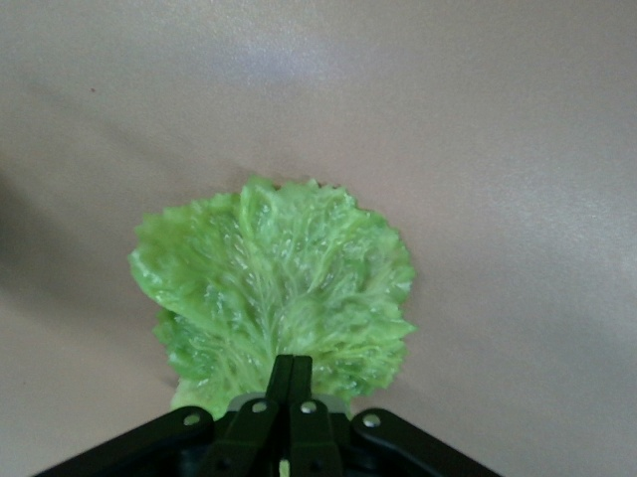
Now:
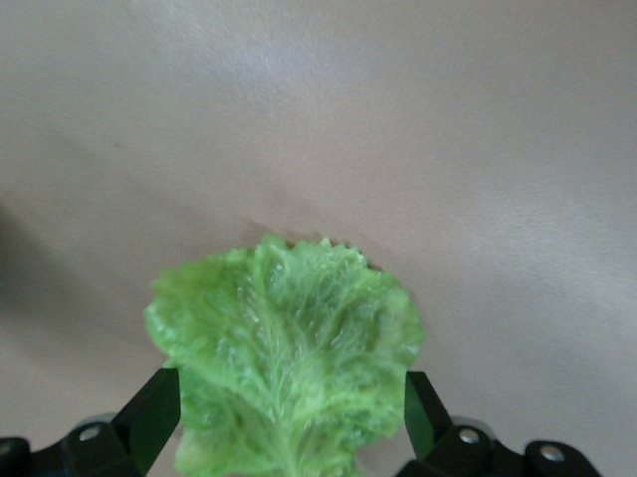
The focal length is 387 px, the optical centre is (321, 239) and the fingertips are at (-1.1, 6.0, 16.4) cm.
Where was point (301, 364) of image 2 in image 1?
[291, 307]
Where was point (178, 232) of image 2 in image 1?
[162, 178]
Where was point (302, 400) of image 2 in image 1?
[293, 342]
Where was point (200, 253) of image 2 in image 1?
[185, 199]
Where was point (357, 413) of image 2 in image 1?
[352, 363]
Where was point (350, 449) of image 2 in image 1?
[346, 399]
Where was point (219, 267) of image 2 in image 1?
[204, 214]
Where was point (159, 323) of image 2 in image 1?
[144, 269]
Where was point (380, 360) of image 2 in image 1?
[371, 299]
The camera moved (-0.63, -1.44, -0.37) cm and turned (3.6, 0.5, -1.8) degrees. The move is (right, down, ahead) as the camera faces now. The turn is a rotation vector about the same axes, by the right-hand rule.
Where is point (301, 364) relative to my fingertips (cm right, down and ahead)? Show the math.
Match in image 1: (291, 307)
Lens distortion: small
Without the rotation = (291, 307) rotated by (-3.6, -0.5, 1.8) degrees = (285, 331)
Parallax in y = 331 - 364 = -33 px
Pixels from centre = 331 - 239 = 92 px
Depth = (focal length * move down - pixels from centre * move ahead) / parallax = (387 * (-1.44) - 92 * (-0.37)) / (-33) = (-557.28 - (-34.04)) / (-33) = -523.24 / (-33) = 15.9 cm
Right of the camera = (x - centre x) * depth / focal length = (301 - 321) * 15.9 / 387 = -0.8 cm
Down from the camera = (y - centre y) * depth / focal length = (364 - 239) * 15.9 / 387 = 5.1 cm
Offset = (right, down, depth) - fingertips = (-0.8, 5.1, 15.9) - (-1.1, 6.0, 16.4) = (0.3, -0.9, -0.5) cm
If I closed now, would that point be between the fingertips? yes
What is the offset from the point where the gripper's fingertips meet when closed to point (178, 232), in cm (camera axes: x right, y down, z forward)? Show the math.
Match in image 1: (162, 178)
Lens distortion: small
Without the rotation = (162, 178) rotated by (-3.6, -0.5, 1.8) degrees = (161, 198)
Parallax in y = 198 - 232 = -34 px
Pixels from centre = 198 - 239 = -41 px
Depth = (focal length * move down - pixels from centre * move ahead) / parallax = (387 * (-1.44) - (-41) * (-0.37)) / (-34) = (-557.28 - 15.17) / (-34) = -572.45 / (-34) = 16.8 cm
Right of the camera = (x - centre x) * depth / focal length = (178 - 321) * 16.8 / 387 = -6.2 cm
Down from the camera = (y - centre y) * depth / focal length = (232 - 239) * 16.8 / 387 = -0.3 cm
Offset = (right, down, depth) - fingertips = (-6.2, -0.3, 16.8) - (-1.1, 6.0, 16.4) = (-5.1, -6.3, 0.4) cm
If I closed now, would that point be between the fingertips? no
